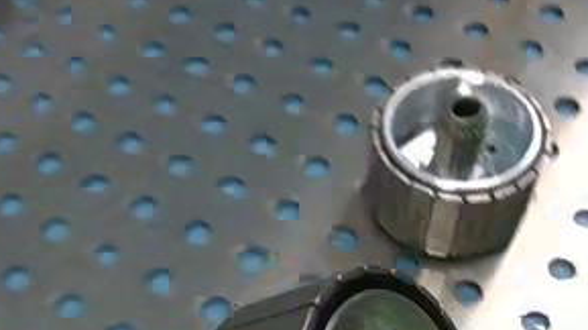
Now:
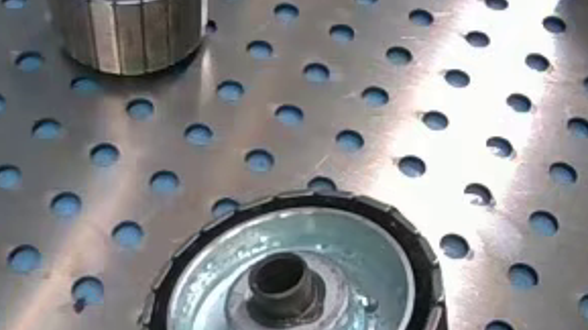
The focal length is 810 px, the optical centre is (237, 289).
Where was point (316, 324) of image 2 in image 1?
moved
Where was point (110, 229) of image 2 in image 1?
out of view
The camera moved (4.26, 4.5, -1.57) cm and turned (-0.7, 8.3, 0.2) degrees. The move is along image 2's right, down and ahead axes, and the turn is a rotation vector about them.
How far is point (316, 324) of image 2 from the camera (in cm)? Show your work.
In image 1: it moved, so can't triangulate
Depth ≈ 9.7 cm
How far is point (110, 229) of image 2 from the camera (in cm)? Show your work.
In image 1: out of view, so can't triangulate
Depth ≈ 17.1 cm
